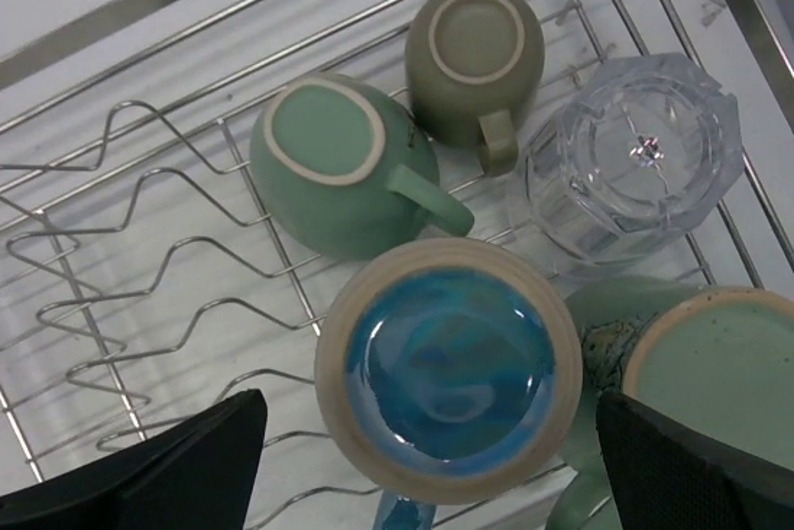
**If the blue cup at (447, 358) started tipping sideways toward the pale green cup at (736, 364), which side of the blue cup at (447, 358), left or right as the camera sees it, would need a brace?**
right

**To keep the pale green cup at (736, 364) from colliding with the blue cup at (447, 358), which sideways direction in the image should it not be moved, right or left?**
left

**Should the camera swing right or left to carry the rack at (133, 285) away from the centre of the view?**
right

